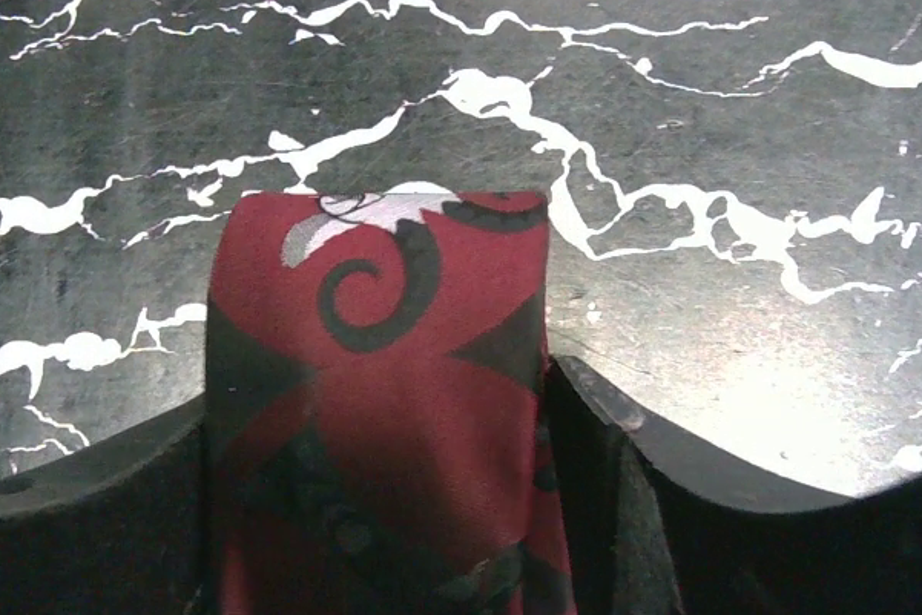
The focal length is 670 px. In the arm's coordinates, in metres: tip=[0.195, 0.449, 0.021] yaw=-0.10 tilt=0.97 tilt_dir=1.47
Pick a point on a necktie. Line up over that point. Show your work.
Necktie: pixel (388, 543)
Going straight down, the gripper lands at: (415, 369)
Offset right in the picture ≈ -0.002 m
Offset up in the picture ≈ -0.024 m
Picture right, in the arm's axes = (cos(yaw), sin(yaw)) = (cos(-0.10), sin(-0.10)) = (0.995, -0.100)
Picture up, in the arm's axes = (-sin(yaw), cos(yaw)) = (0.100, 0.995)
Move = offset right × picture right + offset up × picture up = -0.002 × (0.995, -0.100) + (-0.024) × (0.100, 0.995) = (-0.004, -0.024) m
New position = tip + move = (0.195, 0.449) + (-0.004, -0.024) = (0.191, 0.425) m
Length of the move = √((-0.004)² + (-0.024)²) = 0.024 m
Lined up to begin with (within 0.02 m)? 0.024 ≥ 0.02, so no
